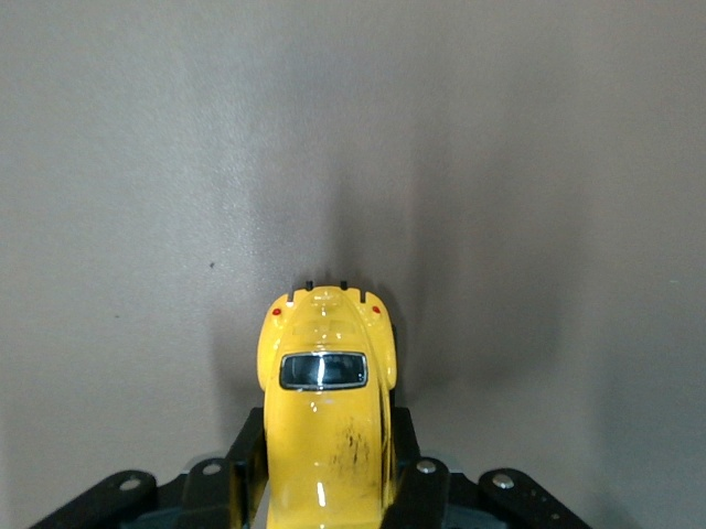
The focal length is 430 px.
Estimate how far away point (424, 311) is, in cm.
17.0
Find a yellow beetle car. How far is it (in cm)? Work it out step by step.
Position in the image: (327, 360)
Opposite edges: (264, 406), (389, 406)
Size in the image = 389 − 264 = 125 px
Actual size ≈ 3.9 cm
Depth = focal length × actual size ÷ size in the image = 430 × 3.9 ÷ 125 = 13.4 cm
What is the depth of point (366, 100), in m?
0.16
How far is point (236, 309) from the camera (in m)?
0.17
